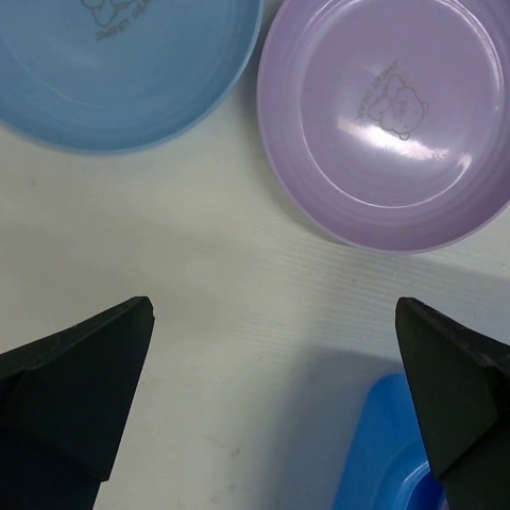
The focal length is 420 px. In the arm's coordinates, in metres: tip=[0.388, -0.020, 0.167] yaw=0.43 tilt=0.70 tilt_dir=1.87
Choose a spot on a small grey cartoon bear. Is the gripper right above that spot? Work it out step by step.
Small grey cartoon bear: pixel (397, 108)
Spot straight below the gripper: (264, 241)
Gap right in the picture ≈ 0.093 m
Gap up in the picture ≈ 0.093 m
Picture right, in the arm's axes = (cos(yaw), sin(yaw)) = (cos(0.43), sin(0.43)) = (0.909, 0.417)
Picture up, in the arm's axes = (-sin(yaw), cos(yaw)) = (-0.417, 0.909)
Move = gap right · picture right + gap up · picture up = 0.093 · (0.909, 0.417) + 0.093 · (-0.417, 0.909) = (0.046, 0.123) m
Goal = tip + move = (0.388, -0.020) + (0.046, 0.123) = (0.434, 0.103) m
Distance to move = √(0.046² + 0.123²) = 0.131 m
Lined up (within 0.02 m)? 0.131 ≥ 0.02, so no
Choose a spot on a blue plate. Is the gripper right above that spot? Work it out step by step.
Blue plate: pixel (84, 74)
Spot straight below the gripper: (264, 241)
Gap right in the picture ≈ -0.112 m
Gap up in the picture ≈ 0.110 m
Picture right, in the arm's axes = (cos(yaw), sin(yaw)) = (cos(0.43), sin(0.43)) = (0.909, 0.417)
Picture up, in the arm's axes = (-sin(yaw), cos(yaw)) = (-0.417, 0.909)
Move = gap right · picture right + gap up · picture up = -0.112 · (0.909, 0.417) + 0.110 · (-0.417, 0.909) = (-0.148, 0.053) m
Goal = tip + move = (0.388, -0.020) + (-0.148, 0.053) = (0.240, 0.033) m
Distance to move = √((-0.148)² + 0.053²) = 0.157 m
Lined up (within 0.02 m)? 0.157 ≥ 0.02, so no
